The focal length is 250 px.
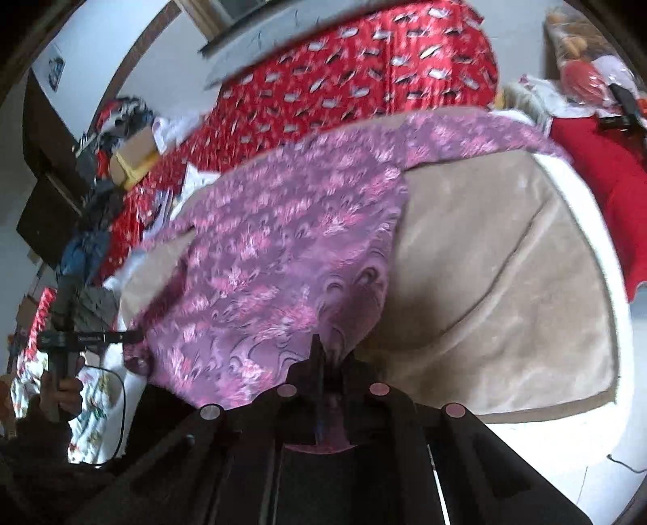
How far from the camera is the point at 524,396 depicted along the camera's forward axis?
0.138 metres

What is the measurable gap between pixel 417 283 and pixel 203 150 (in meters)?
0.862

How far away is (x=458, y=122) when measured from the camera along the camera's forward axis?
0.350m

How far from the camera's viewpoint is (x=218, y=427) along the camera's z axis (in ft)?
0.201

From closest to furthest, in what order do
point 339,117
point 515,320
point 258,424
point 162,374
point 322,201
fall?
point 258,424 → point 515,320 → point 162,374 → point 322,201 → point 339,117

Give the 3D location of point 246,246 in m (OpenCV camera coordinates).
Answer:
(-0.129, -0.047, 0.377)

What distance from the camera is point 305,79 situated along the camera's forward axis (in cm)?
48.6

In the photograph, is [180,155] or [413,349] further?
[180,155]

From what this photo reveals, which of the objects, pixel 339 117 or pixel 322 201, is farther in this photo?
pixel 339 117

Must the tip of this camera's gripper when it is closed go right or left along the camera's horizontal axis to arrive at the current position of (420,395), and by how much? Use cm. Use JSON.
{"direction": "right", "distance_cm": 7.4}

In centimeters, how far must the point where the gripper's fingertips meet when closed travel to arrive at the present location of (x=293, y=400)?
5.5

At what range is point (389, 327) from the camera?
22.3 centimetres

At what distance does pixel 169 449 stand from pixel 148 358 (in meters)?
0.310

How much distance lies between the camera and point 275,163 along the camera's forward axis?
1.701 feet

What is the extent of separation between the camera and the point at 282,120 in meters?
0.602

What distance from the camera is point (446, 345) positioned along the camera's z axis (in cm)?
18.7

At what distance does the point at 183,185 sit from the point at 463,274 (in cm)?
101.2

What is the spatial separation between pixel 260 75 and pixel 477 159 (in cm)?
58.1

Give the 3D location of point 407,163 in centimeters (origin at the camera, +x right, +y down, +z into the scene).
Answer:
(12.2, -17.3, 34.2)

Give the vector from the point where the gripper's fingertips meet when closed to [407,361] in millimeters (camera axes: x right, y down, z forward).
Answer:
(65, 35, 62)

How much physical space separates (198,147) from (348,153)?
0.631 m

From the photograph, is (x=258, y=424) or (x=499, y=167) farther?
(x=499, y=167)

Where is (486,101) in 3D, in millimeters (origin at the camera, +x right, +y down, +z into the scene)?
(390, -429, 403)

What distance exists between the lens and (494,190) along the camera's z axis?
9.58 inches

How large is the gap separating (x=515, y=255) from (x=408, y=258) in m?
0.116

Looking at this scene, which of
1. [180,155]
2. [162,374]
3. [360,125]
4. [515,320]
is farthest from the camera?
[180,155]

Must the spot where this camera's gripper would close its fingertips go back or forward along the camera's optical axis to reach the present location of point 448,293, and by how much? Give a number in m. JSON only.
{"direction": "forward", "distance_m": 0.085}
